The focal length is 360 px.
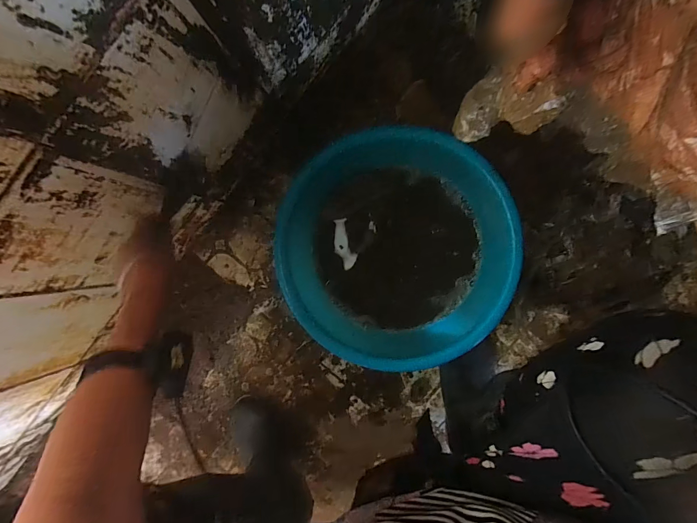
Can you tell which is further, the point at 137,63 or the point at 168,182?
the point at 168,182

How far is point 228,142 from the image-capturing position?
594 mm

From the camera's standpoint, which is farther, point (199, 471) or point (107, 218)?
point (199, 471)

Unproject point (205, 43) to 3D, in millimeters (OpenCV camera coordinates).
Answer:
(-168, -255, 419)

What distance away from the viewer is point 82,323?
625mm

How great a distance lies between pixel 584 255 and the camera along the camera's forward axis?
1.819 feet

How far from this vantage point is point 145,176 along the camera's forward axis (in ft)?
1.58

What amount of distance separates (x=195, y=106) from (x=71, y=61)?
0.17 meters

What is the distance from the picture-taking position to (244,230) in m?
0.71

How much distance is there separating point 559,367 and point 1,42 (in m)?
0.53

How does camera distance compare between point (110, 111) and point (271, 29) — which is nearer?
point (110, 111)

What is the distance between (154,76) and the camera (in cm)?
39.4

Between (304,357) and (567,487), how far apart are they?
0.49 meters

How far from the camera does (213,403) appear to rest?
71.7 centimetres

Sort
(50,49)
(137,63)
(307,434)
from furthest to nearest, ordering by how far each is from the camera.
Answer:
(307,434)
(137,63)
(50,49)

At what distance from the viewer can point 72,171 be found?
0.39 m

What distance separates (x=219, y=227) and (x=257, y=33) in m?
0.37

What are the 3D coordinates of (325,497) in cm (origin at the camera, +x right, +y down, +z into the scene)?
(-4.4, 44.9, 68.4)

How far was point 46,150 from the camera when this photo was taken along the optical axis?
352 mm

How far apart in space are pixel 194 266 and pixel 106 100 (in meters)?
0.40

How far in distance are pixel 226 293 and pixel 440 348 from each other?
42.5cm

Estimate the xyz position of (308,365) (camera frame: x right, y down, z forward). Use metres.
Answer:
(-0.079, 0.203, 0.700)

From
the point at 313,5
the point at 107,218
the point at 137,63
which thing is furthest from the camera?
the point at 313,5
